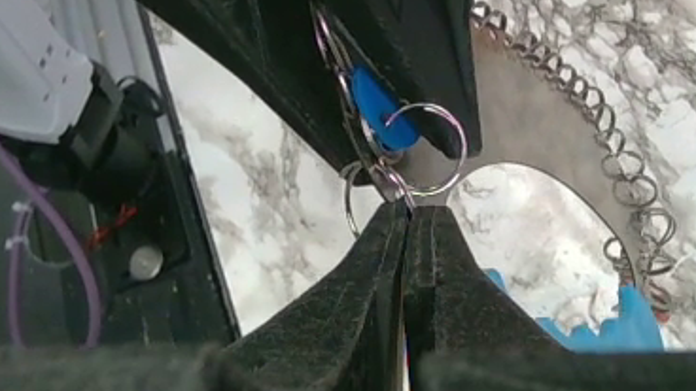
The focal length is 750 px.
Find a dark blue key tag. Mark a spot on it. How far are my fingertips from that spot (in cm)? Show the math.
Where the fingertips would meet: pixel (413, 215), depth: about 14.9 cm
Dark blue key tag: pixel (375, 102), depth: about 15.3 cm
Forward = object depth - fingertip depth = 15.3 - 14.9 = 0.4 cm
Right of the fingertips: about -0.8 cm
Down from the fingertips: about -2.3 cm
Total distance = sqrt(forward^2 + right^2 + down^2) = sqrt(0.4^2 + (-0.8)^2 + (-2.3)^2) = 2.5 cm
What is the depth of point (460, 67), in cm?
16.3
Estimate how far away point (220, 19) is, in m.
0.15
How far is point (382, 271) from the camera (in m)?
0.10
